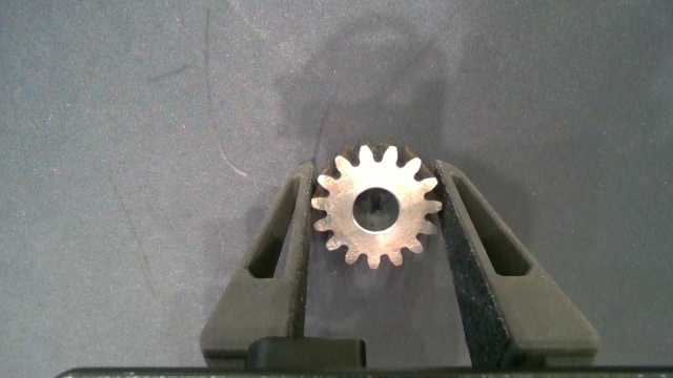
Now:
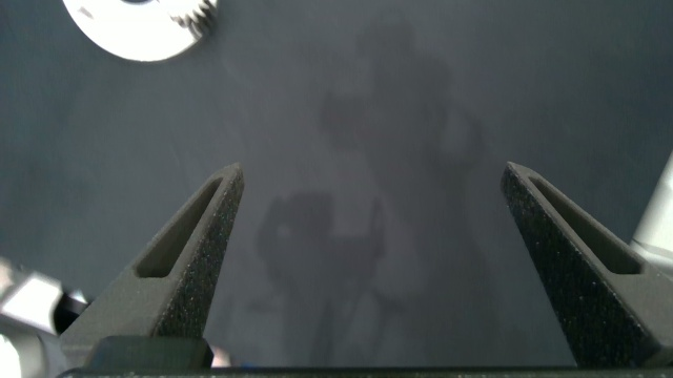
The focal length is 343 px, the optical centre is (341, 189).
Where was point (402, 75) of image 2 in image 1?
out of view
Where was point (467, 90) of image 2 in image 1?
out of view
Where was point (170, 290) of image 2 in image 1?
on the gripper
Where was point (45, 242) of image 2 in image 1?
out of view
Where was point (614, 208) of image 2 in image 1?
out of view
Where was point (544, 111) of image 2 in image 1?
out of view
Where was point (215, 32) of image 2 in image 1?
out of view
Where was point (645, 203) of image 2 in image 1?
out of view
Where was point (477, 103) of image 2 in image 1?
out of view
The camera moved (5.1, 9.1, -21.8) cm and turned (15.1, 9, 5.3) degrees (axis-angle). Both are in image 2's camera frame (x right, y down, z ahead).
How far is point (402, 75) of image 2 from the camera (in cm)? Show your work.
Match in image 1: out of view, so can't triangulate
Estimated depth ≈ 36.0 cm
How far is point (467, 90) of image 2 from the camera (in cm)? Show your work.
Match in image 1: out of view, so can't triangulate
Estimated depth ≈ 36.7 cm
